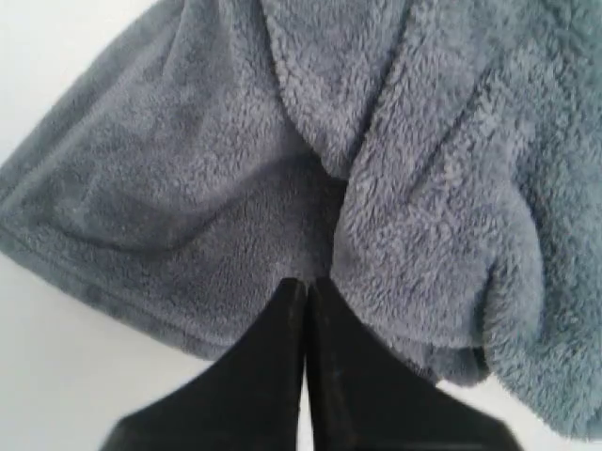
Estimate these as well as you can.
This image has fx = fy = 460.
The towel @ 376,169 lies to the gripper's right.
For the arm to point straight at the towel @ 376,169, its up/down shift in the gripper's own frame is 3 cm up.
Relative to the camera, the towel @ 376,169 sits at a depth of 16 cm.
